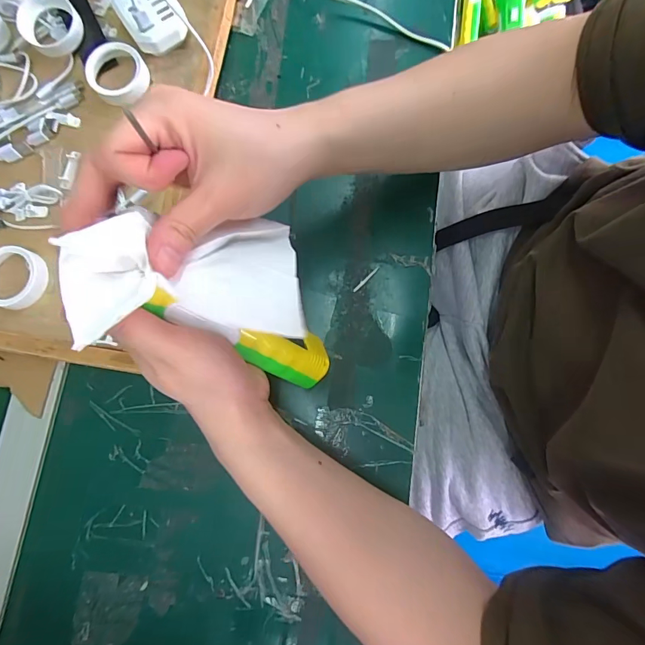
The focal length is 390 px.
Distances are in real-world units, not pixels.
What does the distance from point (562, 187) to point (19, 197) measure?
1.682 feet

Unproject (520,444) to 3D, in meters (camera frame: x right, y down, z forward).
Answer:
(0.179, 0.110, 0.355)

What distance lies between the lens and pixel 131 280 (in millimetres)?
191

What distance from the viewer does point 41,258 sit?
343 millimetres

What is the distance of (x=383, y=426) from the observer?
0.315 metres

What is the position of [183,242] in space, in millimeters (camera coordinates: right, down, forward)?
(-72, -42, 203)

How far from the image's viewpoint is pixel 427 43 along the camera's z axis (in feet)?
1.239

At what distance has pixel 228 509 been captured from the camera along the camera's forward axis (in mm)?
306

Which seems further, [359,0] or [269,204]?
[359,0]

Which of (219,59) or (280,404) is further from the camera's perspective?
(219,59)

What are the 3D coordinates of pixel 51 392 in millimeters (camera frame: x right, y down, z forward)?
(-226, 59, 327)

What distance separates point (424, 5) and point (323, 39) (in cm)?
10.4

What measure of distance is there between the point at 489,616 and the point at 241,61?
19.20 inches

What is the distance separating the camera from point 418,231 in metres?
0.345

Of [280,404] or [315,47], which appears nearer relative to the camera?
[280,404]

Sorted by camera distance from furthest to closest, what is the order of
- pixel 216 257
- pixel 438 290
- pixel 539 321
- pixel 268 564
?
pixel 438 290
pixel 539 321
pixel 268 564
pixel 216 257

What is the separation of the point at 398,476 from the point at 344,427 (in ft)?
0.181

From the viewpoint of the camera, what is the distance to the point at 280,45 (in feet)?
1.261

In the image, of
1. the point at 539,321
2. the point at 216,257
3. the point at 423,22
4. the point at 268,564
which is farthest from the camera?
the point at 423,22

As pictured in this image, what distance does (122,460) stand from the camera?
316mm

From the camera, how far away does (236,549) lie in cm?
30.0

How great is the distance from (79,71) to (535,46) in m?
0.399

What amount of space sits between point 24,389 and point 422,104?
37.9 centimetres
